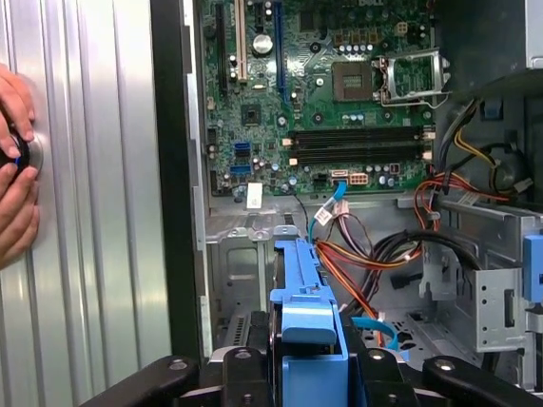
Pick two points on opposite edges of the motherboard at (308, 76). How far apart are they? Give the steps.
Real span: about 24.1 cm
Edges: (205, 81), (436, 72)
Apparent span = sqrt((436 - 205)^2 + (81 - 72)^2) = 231 px
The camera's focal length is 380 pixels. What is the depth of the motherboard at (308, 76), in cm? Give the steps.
Distance = focal length * real span / apparent span = 380 * 24.1 / 231 = 39.6 cm
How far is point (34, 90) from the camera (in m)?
0.417
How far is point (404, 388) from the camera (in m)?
0.090
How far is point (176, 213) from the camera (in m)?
0.251
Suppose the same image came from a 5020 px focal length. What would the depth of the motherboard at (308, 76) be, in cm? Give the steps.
Distance = focal length * real span / apparent span = 5020 * 24.1 / 231 = 523.7 cm
